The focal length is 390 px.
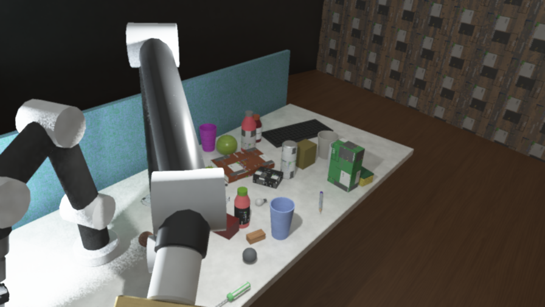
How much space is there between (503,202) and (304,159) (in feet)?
5.513

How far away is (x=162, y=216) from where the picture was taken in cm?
47.4

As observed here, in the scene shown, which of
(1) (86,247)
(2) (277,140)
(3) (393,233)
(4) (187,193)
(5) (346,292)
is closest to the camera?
(4) (187,193)

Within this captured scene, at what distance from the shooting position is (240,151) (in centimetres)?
151.5

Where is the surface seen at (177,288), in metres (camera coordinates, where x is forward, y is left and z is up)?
(0.430, 0.104, -0.147)

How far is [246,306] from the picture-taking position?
96.3 centimetres

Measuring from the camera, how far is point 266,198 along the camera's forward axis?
4.298ft

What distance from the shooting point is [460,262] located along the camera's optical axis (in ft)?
6.510

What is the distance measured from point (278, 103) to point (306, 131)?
1.101 ft

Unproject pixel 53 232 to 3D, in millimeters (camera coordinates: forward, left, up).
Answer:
(1117, 620, -225)

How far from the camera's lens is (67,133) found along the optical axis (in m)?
0.810

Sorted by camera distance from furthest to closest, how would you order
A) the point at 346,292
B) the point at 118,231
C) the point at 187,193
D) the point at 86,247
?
the point at 346,292 → the point at 118,231 → the point at 86,247 → the point at 187,193

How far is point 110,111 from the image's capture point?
4.133 ft

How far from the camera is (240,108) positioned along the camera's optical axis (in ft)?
5.783

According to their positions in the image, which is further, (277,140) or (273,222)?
(277,140)

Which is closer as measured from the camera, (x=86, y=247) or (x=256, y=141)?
(x=86, y=247)

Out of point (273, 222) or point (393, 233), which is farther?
point (393, 233)

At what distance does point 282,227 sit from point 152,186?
67.7cm

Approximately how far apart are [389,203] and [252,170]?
1.267m

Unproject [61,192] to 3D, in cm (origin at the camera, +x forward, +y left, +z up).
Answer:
(122.8, 65.9, -12.0)

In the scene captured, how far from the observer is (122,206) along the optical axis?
1.235 metres

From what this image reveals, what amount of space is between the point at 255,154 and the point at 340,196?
1.203 ft

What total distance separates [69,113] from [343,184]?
2.911ft
